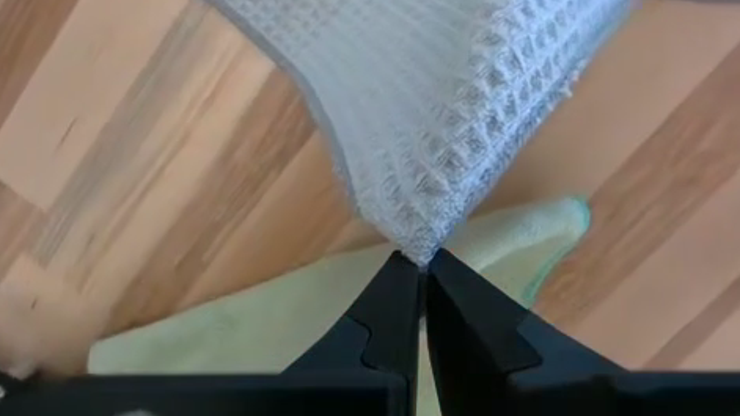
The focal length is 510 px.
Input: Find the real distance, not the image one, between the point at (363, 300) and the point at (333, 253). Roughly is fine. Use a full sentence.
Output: Between the point at (363, 300) and the point at (333, 253), the distance is 20 centimetres.
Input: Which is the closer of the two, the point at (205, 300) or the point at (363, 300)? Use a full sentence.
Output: Measured from the camera, the closer of the point at (205, 300) and the point at (363, 300) is the point at (363, 300).
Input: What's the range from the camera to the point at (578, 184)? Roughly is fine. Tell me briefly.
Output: The depth at the point at (578, 184) is 26 centimetres.
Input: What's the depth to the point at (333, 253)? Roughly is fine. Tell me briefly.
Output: The depth of the point at (333, 253) is 28 centimetres.
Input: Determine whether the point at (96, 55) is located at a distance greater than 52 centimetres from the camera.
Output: no
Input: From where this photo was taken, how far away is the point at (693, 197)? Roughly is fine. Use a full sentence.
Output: The point at (693, 197) lies at roughly 26 centimetres from the camera.
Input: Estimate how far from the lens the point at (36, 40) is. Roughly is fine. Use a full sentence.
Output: In this image, the depth of the point at (36, 40) is roughly 25 centimetres.
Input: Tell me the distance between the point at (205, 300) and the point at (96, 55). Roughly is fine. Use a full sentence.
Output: The vector from the point at (205, 300) to the point at (96, 55) has a length of 14 centimetres.
